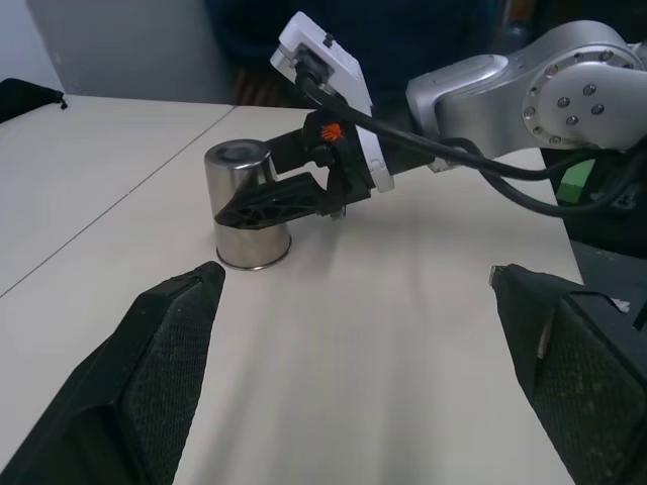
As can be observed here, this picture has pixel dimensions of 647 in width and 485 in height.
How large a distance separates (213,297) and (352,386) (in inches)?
5.64

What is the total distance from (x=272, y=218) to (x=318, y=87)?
89 mm

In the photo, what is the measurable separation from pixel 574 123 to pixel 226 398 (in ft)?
0.796

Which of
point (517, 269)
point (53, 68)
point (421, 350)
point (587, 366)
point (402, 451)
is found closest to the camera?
point (587, 366)

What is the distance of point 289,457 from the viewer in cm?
18.9

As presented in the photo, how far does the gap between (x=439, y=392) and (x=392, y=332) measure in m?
0.046

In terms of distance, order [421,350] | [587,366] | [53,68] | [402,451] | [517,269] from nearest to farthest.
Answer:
1. [587,366]
2. [517,269]
3. [402,451]
4. [421,350]
5. [53,68]

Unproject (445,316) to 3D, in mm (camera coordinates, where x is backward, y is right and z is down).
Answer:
(-255, 78, 47)

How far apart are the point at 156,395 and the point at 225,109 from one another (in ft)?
2.089

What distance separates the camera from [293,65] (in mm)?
219

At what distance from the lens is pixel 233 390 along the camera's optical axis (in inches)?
8.62

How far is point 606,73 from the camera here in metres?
0.198

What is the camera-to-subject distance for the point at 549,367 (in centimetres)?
7.5

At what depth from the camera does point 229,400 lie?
0.214 m

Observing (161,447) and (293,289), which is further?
(293,289)

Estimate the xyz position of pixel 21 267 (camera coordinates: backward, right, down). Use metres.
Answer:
(-0.313, -0.240, 0.019)

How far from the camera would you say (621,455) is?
6.0cm

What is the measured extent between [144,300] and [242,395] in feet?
0.517

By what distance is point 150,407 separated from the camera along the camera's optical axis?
2.50 inches

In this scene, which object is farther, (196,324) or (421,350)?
(421,350)

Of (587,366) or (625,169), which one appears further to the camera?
(625,169)

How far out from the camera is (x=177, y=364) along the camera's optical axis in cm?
7.4

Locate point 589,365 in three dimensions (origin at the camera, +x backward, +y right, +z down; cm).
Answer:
(-6.5, 4.4, 2.0)
